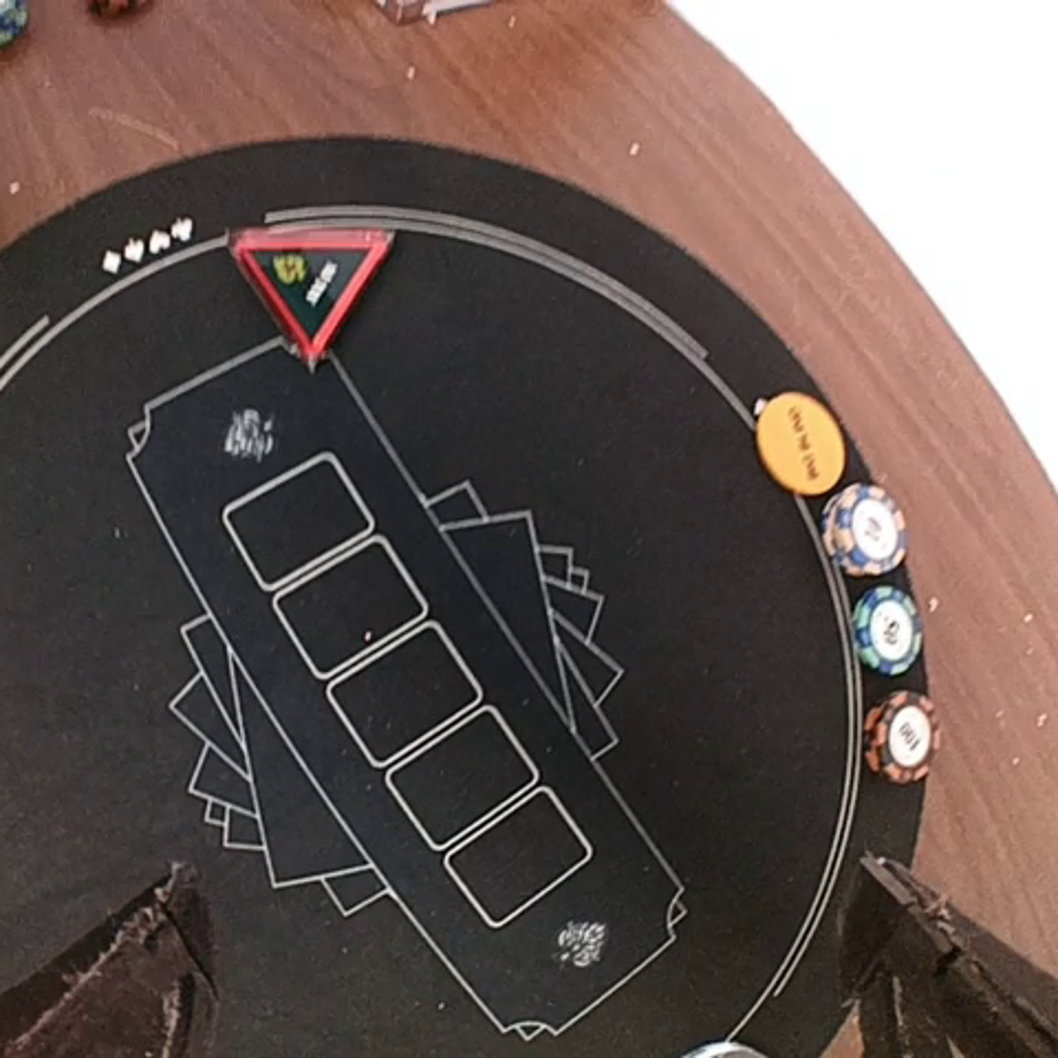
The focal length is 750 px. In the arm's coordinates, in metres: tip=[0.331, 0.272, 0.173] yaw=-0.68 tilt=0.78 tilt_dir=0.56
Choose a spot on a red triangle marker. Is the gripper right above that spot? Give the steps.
Red triangle marker: pixel (311, 281)
Going straight down, the gripper lands at: (391, 826)
Gap right in the picture ~ -0.041 m
Gap up in the picture ~ 0.201 m
Picture right, in the arm's axes = (cos(yaw), sin(yaw)) = (cos(-0.68), sin(-0.68)) = (0.778, -0.629)
Picture up, in the arm's axes = (-sin(yaw), cos(yaw)) = (0.629, 0.778)
Move = gap right * picture right + gap up * picture up = -0.041 * (0.778, -0.629) + 0.201 * (0.629, 0.778) = (0.095, 0.182) m
Goal = tip + move = (0.331, 0.272) + (0.095, 0.182) = (0.426, 0.454) m
Distance to move = sqrt(0.095**2 + 0.182**2) = 0.205 m
Lined up (within 0.02 m)? 0.205 >= 0.02, so no
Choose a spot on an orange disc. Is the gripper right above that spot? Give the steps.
Orange disc: pixel (799, 441)
Going straight down, the gripper lands at: (391, 826)
Gap right in the picture ~ 0.178 m
Gap up in the picture ~ 0.160 m
Picture right, in the arm's axes = (cos(yaw), sin(yaw)) = (cos(-0.68), sin(-0.68)) = (0.778, -0.629)
Picture up, in the arm's axes = (-sin(yaw), cos(yaw)) = (0.629, 0.778)
Move = gap right * picture right + gap up * picture up = 0.178 * (0.778, -0.629) + 0.160 * (0.629, 0.778) = (0.239, 0.013) m
Goal = tip + move = (0.331, 0.272) + (0.239, 0.013) = (0.570, 0.285) m
Distance to move = sqrt(0.239**2 + 0.013**2) = 0.239 m
Lined up (within 0.02 m)? 0.239 >= 0.02, so no
